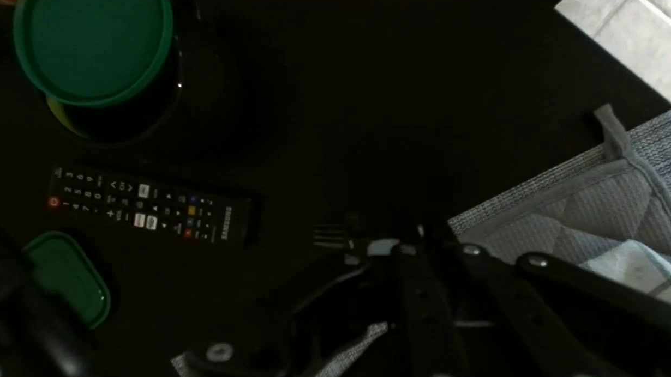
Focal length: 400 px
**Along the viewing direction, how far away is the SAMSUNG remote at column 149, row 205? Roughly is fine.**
32 cm

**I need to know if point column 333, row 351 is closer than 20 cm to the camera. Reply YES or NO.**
YES

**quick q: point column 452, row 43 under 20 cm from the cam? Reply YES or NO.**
NO

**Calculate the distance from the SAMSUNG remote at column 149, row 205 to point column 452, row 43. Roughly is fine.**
27 cm

